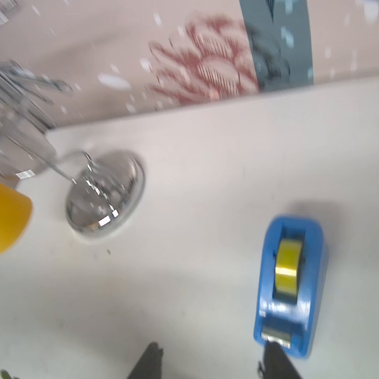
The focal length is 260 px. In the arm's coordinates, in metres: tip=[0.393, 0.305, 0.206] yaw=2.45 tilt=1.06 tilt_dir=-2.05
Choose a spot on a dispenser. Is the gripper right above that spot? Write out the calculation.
Dispenser: at (289, 286)
Where the gripper would land: (285, 372)
Offset right in the image ≈ 0.018 m
Offset up in the image ≈ 0.059 m
Image right, in the arm's axes = (cos(yaw), sin(yaw)) = (cos(2.45), sin(2.45)) = (-0.770, 0.638)
Image up, in the arm's axes = (-sin(yaw), cos(yaw)) = (-0.638, -0.770)
Move = offset right * image right + offset up * image up = 0.018 * (-0.770, 0.638) + 0.059 * (-0.638, -0.770) = (-0.052, -0.034) m
Target = tip + move = (0.393, 0.305) + (-0.052, -0.034) = (0.341, 0.271) m
Distance to move = sqrt((-0.052)^2 + (-0.034)^2) = 0.062 m
Lined up (within 0.02 m)? 0.062 >= 0.02, so no
